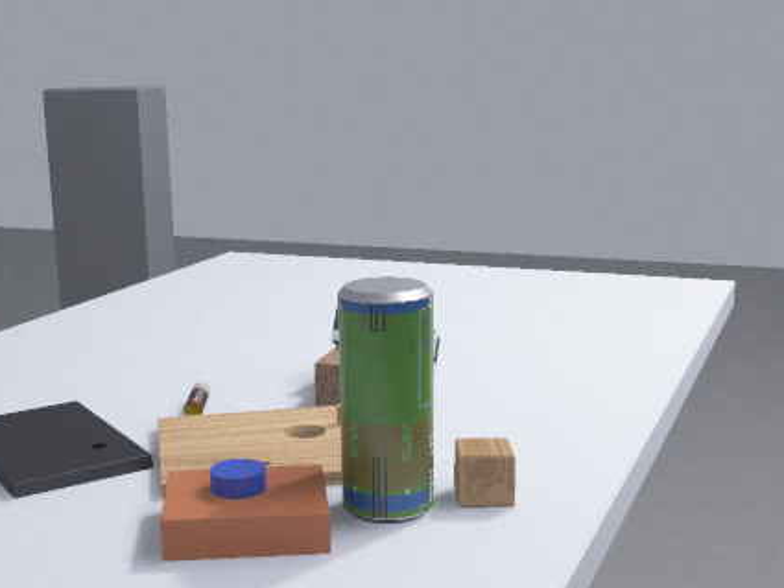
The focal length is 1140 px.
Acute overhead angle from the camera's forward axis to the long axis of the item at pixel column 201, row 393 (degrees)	2
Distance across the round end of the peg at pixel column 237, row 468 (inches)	1.3
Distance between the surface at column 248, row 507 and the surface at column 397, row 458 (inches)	3.5
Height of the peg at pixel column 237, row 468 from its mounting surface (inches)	0.5
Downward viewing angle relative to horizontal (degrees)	12
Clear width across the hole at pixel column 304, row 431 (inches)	1.1
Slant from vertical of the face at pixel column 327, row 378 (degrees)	0
